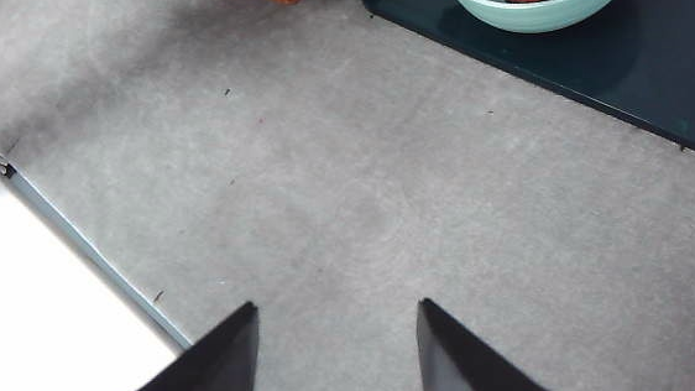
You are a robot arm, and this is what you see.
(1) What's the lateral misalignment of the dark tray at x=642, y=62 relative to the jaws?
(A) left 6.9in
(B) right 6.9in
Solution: B
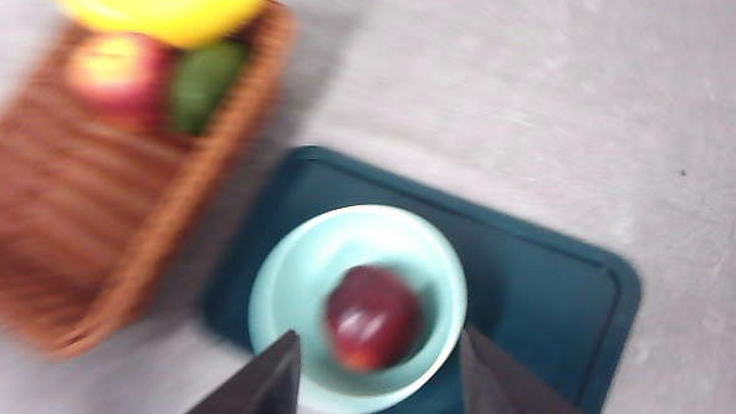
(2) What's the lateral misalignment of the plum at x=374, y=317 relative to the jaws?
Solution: Left 0.1in
